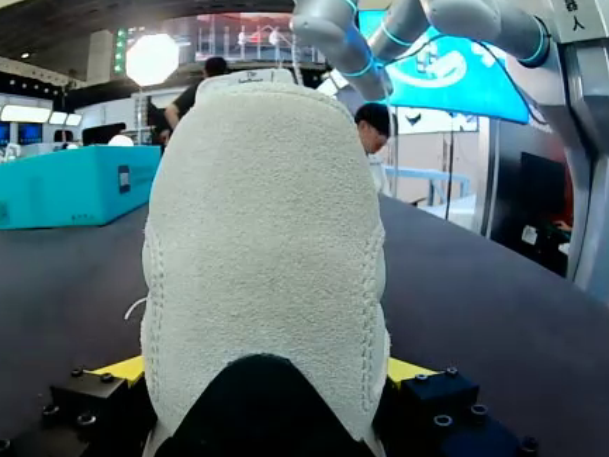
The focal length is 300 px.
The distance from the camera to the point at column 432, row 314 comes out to 8.2 inches.
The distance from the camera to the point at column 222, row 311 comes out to 2.4 inches.
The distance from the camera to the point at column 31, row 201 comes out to 14.8 inches.
